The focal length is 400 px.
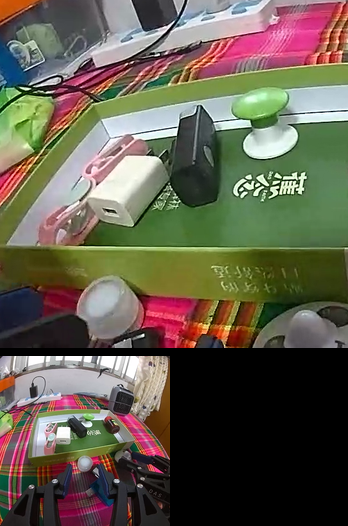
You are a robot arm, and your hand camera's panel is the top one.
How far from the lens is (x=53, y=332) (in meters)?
0.124

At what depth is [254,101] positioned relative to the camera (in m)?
0.218

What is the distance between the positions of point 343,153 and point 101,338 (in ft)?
0.508

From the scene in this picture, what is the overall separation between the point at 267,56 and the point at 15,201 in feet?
0.824

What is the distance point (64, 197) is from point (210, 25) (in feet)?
0.919

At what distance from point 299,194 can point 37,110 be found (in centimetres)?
33.5

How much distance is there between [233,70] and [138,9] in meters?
0.231

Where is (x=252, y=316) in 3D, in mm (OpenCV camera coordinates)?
(30, 56, 147)

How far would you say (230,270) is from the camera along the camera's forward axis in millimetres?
140

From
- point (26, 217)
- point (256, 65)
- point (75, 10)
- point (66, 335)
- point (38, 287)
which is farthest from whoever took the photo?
point (75, 10)

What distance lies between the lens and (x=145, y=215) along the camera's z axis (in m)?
0.227

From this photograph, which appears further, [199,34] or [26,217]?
[199,34]

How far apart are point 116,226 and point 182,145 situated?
0.060 meters

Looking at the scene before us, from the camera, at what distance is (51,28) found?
0.658 metres

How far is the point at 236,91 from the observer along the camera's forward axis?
10.13 inches

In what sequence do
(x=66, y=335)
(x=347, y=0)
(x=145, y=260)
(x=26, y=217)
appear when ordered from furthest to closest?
(x=347, y=0) → (x=26, y=217) → (x=145, y=260) → (x=66, y=335)

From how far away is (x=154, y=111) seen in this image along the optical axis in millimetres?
293

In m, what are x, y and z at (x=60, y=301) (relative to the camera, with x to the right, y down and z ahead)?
(-0.064, 0.065, 0.201)

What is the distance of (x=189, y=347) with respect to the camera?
14.9cm

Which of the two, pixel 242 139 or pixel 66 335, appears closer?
pixel 66 335

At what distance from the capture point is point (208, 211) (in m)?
0.207

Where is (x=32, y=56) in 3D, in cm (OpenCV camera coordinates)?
(-27.7, -22.4, 69.0)

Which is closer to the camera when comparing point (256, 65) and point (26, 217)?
point (26, 217)
